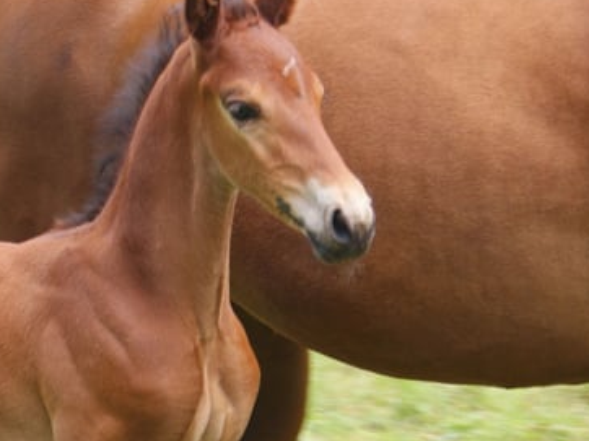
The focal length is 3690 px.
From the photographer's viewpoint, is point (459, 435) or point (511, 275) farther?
point (459, 435)

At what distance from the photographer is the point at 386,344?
7675 mm

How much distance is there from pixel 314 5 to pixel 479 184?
64cm

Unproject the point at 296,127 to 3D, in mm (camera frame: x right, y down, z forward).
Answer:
(4, -148, 5886)

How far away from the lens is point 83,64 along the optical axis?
8.13 metres

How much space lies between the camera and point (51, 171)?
8187 millimetres

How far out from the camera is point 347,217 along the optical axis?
5.67 m

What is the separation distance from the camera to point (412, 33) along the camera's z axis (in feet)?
24.6

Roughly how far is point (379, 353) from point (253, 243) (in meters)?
0.35

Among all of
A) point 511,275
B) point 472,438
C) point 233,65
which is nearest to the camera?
point 233,65

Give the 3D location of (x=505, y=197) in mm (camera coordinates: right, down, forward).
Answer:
(415, -45, 7271)

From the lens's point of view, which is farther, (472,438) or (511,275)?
(472,438)

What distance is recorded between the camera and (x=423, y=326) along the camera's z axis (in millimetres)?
7521

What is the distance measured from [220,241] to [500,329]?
3.60 feet

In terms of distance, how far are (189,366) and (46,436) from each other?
514 mm

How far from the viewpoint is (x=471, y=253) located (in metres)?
7.35

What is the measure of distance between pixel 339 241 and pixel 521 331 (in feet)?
5.87

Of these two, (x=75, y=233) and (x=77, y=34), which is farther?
(x=77, y=34)

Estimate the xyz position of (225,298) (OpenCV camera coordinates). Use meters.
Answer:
(-0.12, 0.14, 6.60)

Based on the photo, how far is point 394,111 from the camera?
7.45 metres

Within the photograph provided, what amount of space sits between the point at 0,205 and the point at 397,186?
125cm

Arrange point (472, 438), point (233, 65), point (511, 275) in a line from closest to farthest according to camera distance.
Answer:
point (233, 65) < point (511, 275) < point (472, 438)

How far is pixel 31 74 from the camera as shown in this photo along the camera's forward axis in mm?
8214
